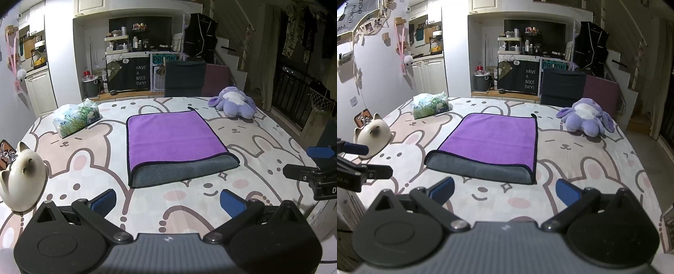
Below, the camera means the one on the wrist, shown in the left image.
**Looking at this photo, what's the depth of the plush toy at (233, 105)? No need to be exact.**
60 centimetres

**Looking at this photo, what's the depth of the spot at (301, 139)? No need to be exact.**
190 centimetres

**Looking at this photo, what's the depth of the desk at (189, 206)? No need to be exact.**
32 centimetres

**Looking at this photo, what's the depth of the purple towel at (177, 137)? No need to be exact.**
50 centimetres

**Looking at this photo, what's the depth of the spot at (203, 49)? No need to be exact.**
177 centimetres

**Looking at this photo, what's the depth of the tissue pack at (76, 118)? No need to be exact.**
48 centimetres

